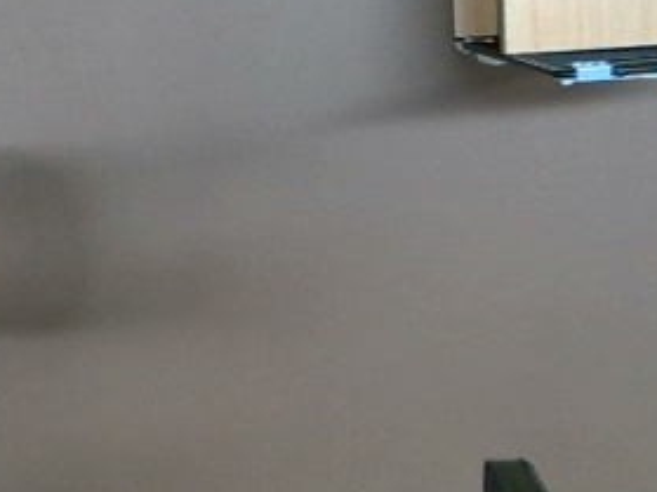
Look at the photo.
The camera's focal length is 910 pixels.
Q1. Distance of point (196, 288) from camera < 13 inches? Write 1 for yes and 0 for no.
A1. 0

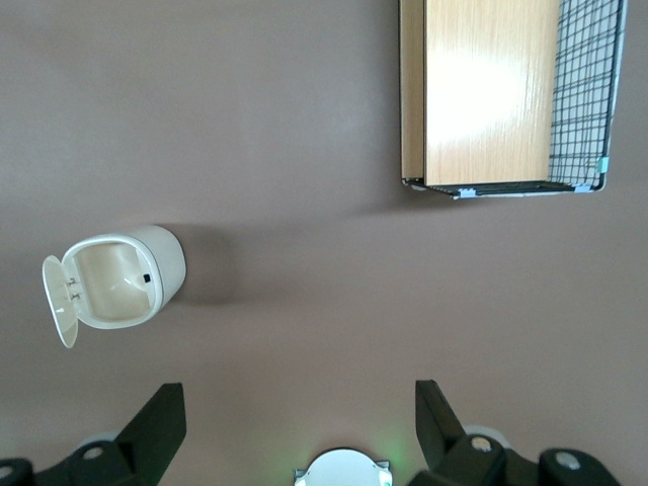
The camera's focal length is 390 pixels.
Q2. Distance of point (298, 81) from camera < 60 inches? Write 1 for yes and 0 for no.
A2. 1

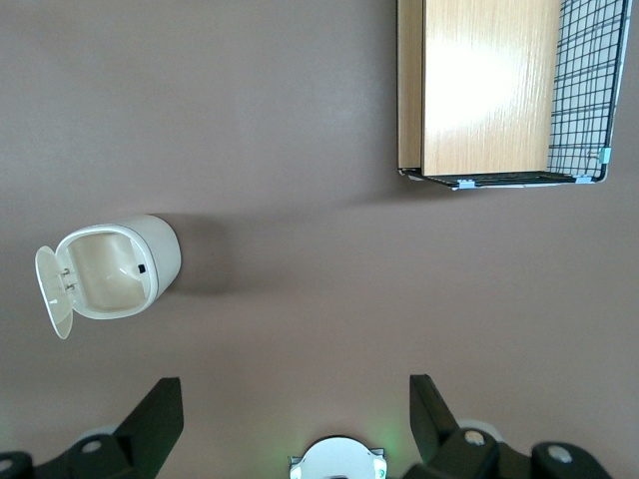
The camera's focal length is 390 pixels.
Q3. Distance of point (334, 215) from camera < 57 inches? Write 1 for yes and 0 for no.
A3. 1

